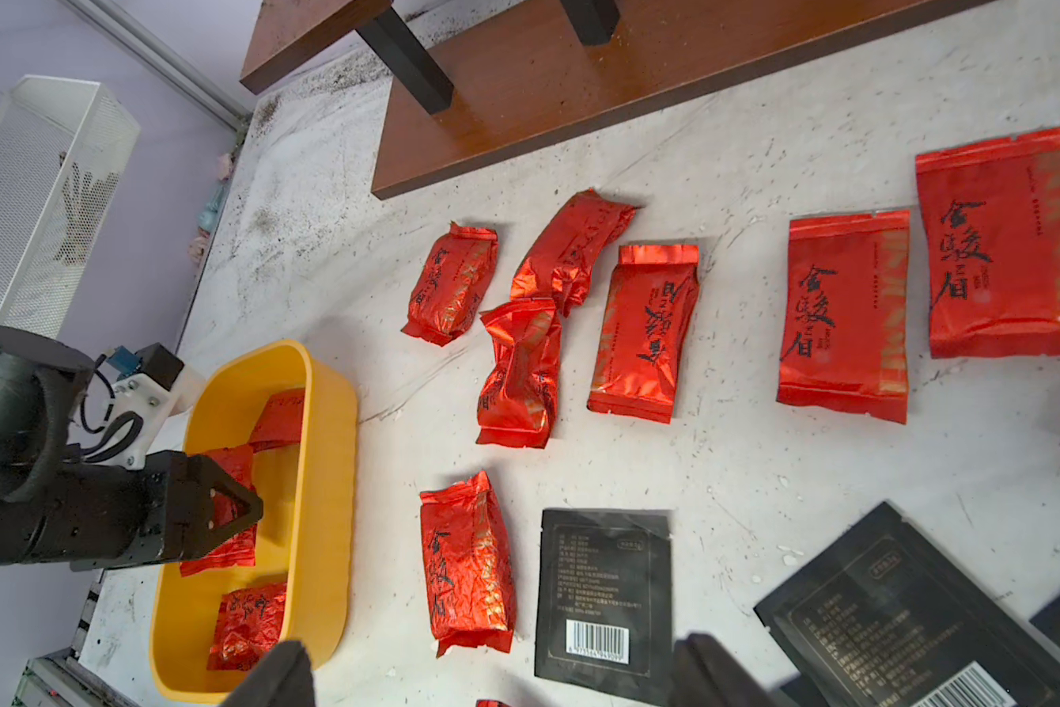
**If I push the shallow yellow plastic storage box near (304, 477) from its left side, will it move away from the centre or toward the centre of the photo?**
Toward the centre.

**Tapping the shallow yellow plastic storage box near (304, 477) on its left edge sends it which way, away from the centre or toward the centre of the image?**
Toward the centre.

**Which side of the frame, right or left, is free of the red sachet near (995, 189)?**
Left.

